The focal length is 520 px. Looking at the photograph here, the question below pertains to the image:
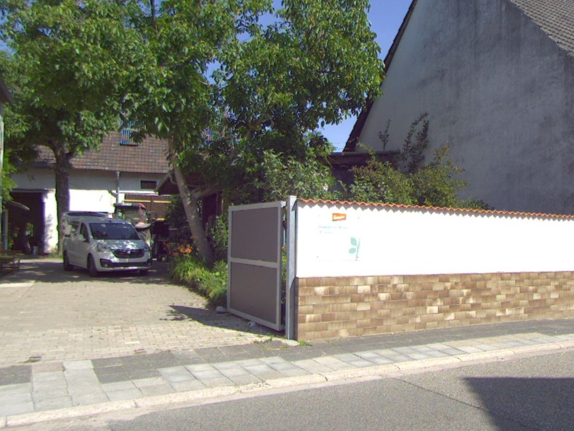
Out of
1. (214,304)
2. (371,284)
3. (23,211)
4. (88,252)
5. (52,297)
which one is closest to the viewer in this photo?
(371,284)

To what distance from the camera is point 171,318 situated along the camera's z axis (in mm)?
8344

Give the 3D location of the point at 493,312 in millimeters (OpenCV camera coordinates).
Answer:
(3680, 1651, 8975)

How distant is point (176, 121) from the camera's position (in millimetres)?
13426

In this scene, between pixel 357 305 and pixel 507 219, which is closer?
pixel 357 305

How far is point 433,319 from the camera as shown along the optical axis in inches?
327

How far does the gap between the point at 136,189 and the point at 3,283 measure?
19.7 metres

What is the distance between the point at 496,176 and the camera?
12.6 metres

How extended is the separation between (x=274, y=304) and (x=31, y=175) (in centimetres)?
2395

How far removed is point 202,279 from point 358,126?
9682 mm

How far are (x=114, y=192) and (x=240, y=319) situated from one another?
84.1 feet

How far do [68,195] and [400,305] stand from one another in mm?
27584

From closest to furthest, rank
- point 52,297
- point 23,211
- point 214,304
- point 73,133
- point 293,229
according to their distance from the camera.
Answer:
point 293,229 < point 214,304 < point 52,297 < point 73,133 < point 23,211

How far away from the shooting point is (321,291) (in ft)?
24.4

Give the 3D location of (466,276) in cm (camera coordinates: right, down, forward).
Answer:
(308, 100, 869)

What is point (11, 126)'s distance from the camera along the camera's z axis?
70.1 ft

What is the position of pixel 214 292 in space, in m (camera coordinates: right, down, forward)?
(-1.29, 1.34, 9.44)

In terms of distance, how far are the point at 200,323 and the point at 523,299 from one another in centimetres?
586

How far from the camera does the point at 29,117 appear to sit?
72.0 feet

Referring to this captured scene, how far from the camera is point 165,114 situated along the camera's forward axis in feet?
42.1

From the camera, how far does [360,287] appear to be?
25.3ft

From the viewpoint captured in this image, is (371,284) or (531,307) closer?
(371,284)

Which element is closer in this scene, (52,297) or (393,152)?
(52,297)
